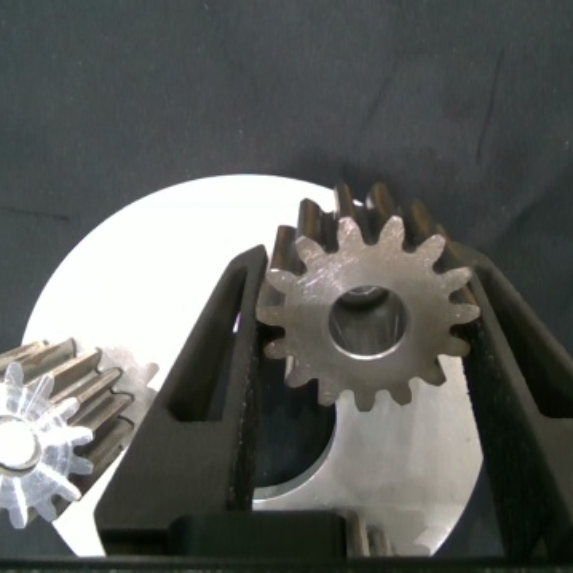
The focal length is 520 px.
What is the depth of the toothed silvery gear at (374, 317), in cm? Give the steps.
Real size: about 4.0 cm
Endpoints: (278, 238), (441, 372)
Size in pixels = sqrt((441 - 278)^2 + (372 - 238)^2) = 211 px
Distance from the camera = focal length * real size / size in pixels = 520 * 4.0 / 211 = 9.9 cm
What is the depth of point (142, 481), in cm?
6.8
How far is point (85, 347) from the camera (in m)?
0.143
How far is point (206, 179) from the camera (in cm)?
13.6
